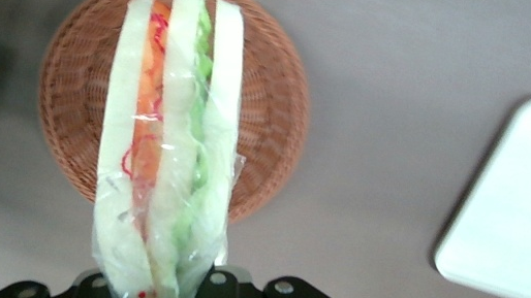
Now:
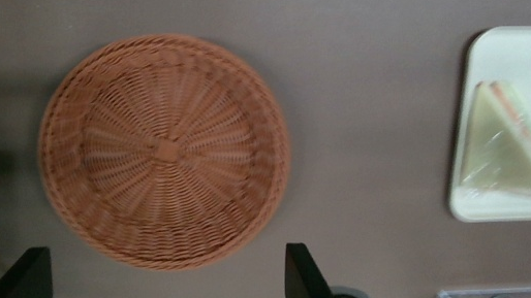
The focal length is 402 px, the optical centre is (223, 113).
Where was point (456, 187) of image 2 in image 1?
[447, 239]
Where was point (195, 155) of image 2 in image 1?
hidden
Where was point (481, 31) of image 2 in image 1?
out of view
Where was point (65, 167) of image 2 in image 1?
[65, 86]
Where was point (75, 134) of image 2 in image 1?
[87, 55]
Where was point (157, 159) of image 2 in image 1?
hidden
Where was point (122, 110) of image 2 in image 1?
hidden
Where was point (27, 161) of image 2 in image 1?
[27, 65]
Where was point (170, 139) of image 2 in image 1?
hidden
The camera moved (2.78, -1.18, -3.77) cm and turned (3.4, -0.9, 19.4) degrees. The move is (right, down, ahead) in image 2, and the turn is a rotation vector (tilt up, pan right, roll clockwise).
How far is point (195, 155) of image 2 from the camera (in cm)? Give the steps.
Same point in image 1: hidden, so can't triangulate
Depth by eye ≈ 51.3 cm
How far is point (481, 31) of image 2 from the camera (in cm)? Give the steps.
Same point in image 1: out of view, so can't triangulate
Depth by eye ≈ 51.1 cm
